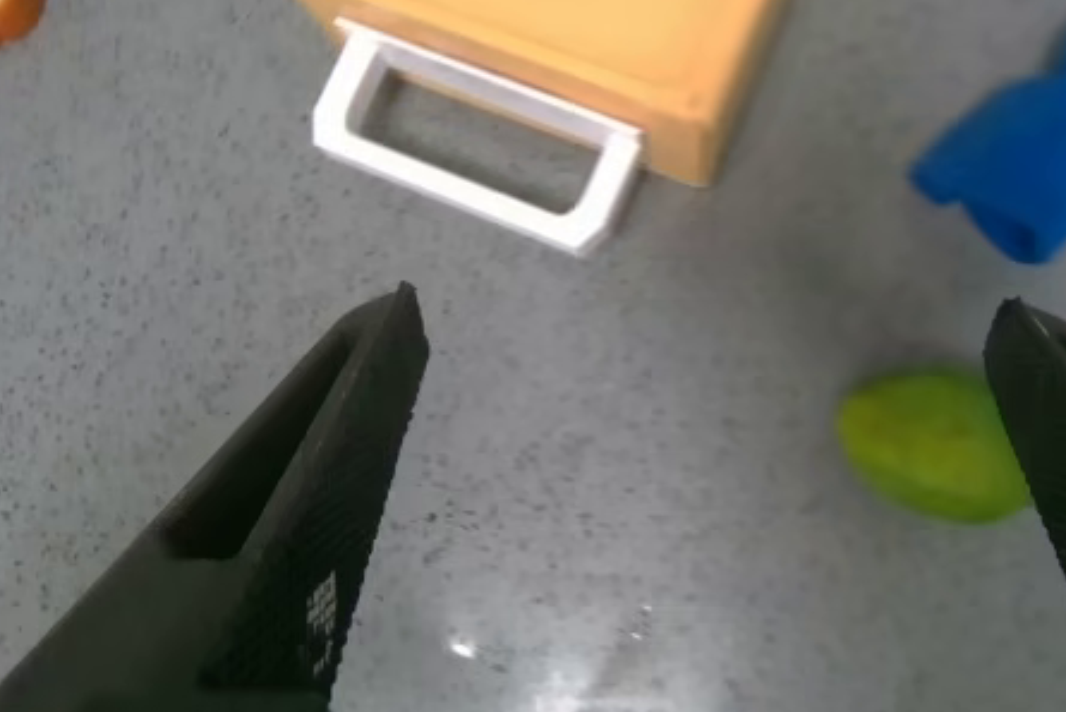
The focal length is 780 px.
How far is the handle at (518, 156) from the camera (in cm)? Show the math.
Actual size ≈ 14.7 cm
Opposite edges: (329, 83), (624, 198)
Size in pixels = √((624 - 329)² + (198 - 83)²) = 317 px
Depth = focal length · actual size / size in pixels = 780 · 14.7 / 317 = 36.2 cm
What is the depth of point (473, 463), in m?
0.367
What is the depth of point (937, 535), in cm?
35.1
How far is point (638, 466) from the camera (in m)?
0.363
